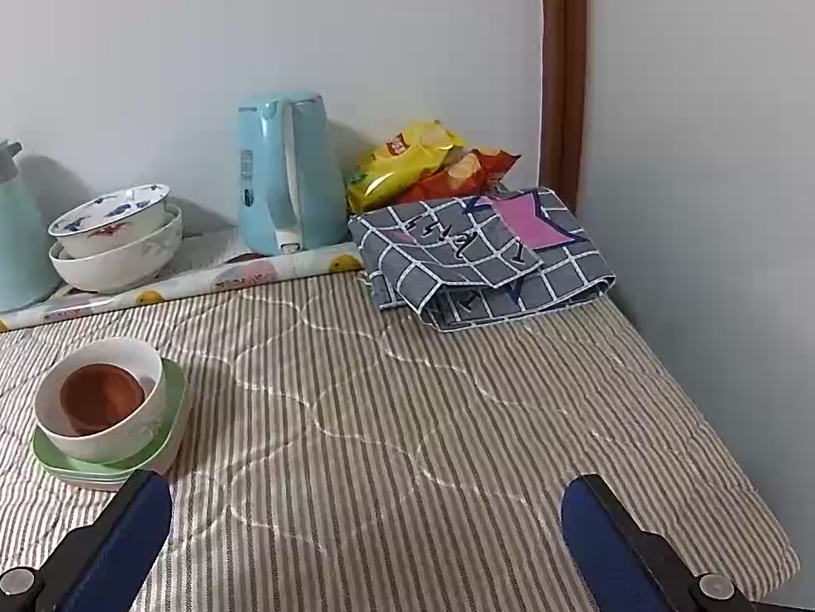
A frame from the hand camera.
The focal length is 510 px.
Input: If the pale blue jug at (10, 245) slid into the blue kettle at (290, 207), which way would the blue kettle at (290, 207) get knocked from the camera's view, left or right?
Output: Right.
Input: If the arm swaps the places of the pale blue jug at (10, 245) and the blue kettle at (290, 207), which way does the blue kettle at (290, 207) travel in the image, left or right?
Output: Left.
